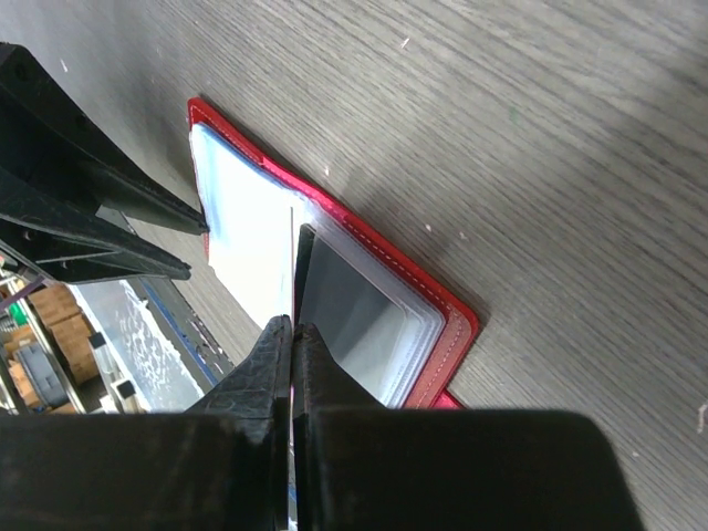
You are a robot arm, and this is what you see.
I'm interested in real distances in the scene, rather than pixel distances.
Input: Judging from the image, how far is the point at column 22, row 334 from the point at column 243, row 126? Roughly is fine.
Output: Approximately 444 centimeters.
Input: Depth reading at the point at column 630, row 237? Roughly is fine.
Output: It's about 11 centimeters away.
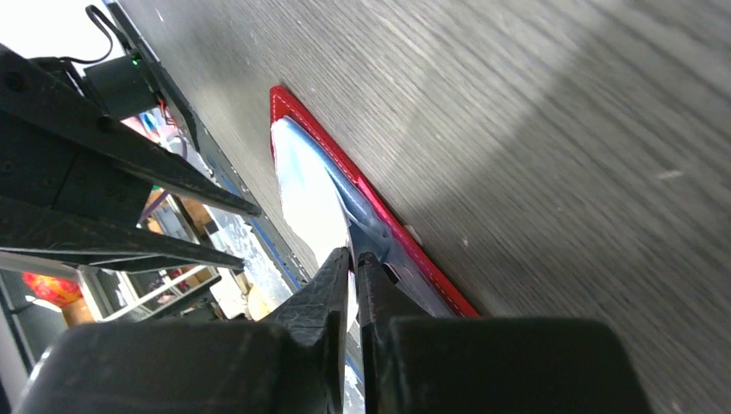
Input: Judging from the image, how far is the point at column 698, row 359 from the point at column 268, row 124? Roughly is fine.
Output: Approximately 19 centimeters.
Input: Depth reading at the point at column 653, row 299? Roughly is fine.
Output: It's about 7 centimeters away.
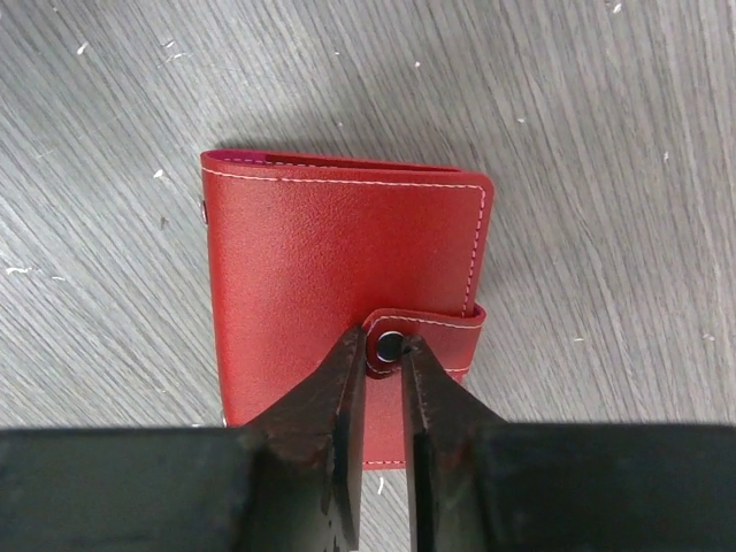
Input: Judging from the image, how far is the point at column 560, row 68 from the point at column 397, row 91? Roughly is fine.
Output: Approximately 4 centimeters.
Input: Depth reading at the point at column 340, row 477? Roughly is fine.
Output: It's about 7 centimeters away.
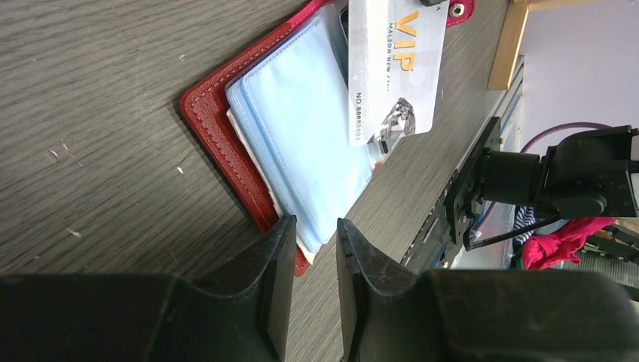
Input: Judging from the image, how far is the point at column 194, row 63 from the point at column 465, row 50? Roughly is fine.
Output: Approximately 30 centimeters.
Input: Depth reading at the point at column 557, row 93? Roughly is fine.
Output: It's about 58 centimeters away.
